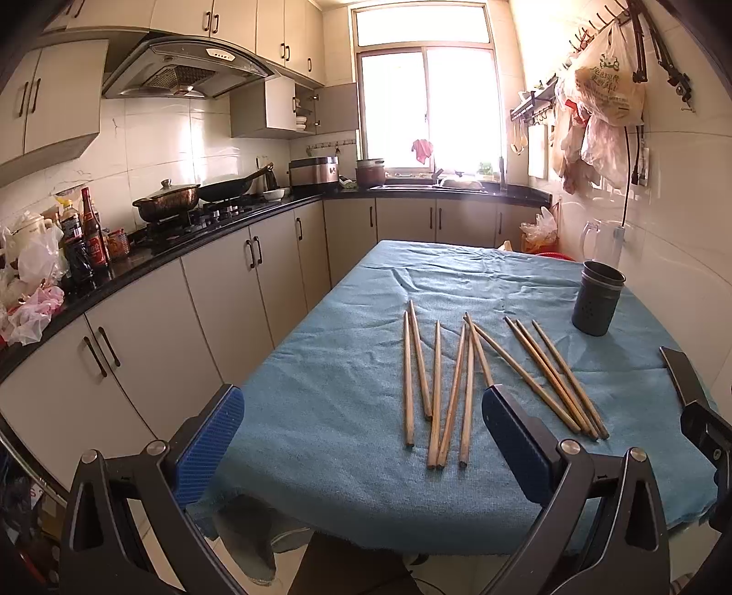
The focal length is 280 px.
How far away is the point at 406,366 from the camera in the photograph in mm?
311

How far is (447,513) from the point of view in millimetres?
156

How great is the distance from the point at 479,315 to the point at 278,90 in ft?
6.105

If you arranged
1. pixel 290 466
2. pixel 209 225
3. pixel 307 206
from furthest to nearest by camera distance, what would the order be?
pixel 307 206, pixel 209 225, pixel 290 466

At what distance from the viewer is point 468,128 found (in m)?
1.733

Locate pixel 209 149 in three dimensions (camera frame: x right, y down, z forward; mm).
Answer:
(-933, -937, 1321)

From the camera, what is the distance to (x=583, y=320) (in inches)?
13.63

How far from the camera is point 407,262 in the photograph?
0.623 m

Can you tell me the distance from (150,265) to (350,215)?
1.280 m

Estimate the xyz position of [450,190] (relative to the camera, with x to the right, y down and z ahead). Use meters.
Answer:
(0.514, -0.679, 1.517)

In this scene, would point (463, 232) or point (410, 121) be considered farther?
point (410, 121)

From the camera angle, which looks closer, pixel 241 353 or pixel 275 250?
pixel 241 353

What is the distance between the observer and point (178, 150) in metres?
1.103

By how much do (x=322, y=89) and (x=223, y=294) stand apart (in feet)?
6.255

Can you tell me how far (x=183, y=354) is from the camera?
2.680 feet

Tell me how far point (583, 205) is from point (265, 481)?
4.521 ft

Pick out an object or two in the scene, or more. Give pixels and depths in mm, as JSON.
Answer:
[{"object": "table", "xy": [348, 421], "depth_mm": 248}, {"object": "dark perforated utensil holder", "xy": [597, 300], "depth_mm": 317}]

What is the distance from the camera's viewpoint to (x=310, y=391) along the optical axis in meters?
0.286
